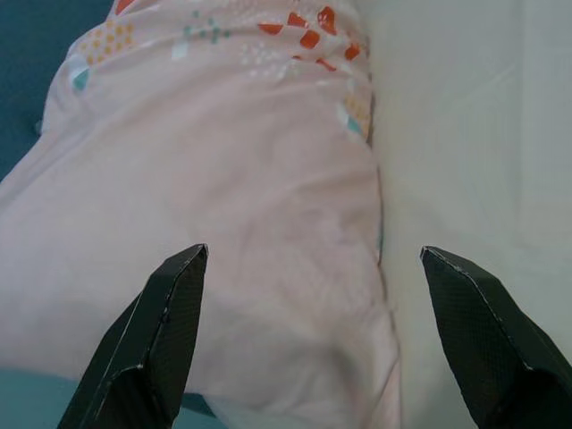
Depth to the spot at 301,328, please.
The spot at 301,328 sits about 23.3 cm away.
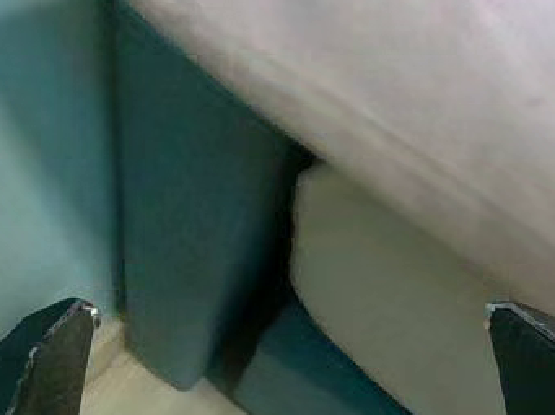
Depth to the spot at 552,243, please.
The spot at 552,243 sits about 19.0 cm away.
